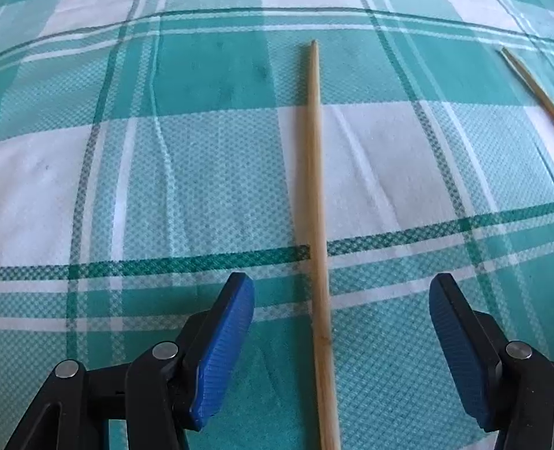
Question: Which has the larger distance to the camera, point (469, 432) or point (455, 329)?
Answer: Point (469, 432).

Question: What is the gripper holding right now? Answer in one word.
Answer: Nothing

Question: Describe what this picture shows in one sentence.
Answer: A thin wooden stick lies on a teal and white checked cloth between the open black and blue fingers of a gripper, with more wood partly visible at the upper right.

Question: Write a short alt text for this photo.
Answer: Wooden stick between open gripper fingers

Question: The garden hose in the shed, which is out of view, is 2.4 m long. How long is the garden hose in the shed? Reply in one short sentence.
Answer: The garden hose is 2.4 m long.

Question: Give an estimate of the distance between point (469, 432) and the wooden chopstick near (319, 211). Roughly is fine.
Answer: 114 mm.

Question: closest to cam between point (92, 16) and point (505, 214)?
Answer: Point (505, 214).

